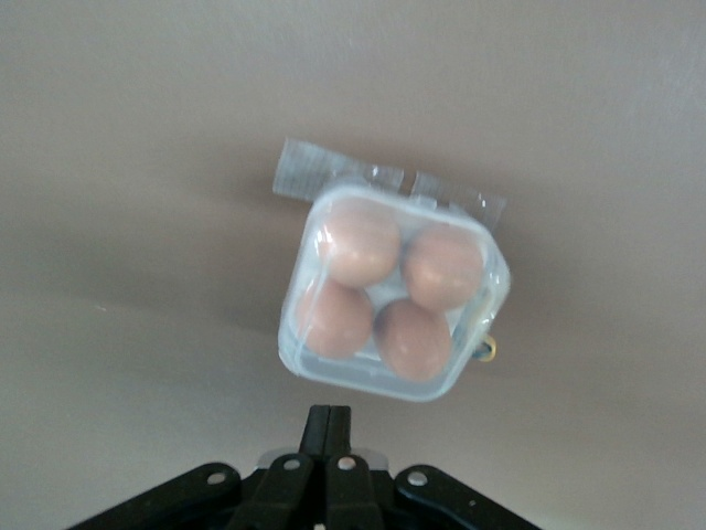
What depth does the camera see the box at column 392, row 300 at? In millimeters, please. 238 mm
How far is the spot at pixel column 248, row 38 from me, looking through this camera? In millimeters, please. 205 mm
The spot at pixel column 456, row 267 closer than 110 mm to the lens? no
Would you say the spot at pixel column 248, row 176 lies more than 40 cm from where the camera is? no
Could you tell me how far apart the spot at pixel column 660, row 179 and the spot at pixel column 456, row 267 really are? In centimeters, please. 14.5 cm
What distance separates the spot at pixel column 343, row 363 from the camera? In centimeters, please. 25.2 cm
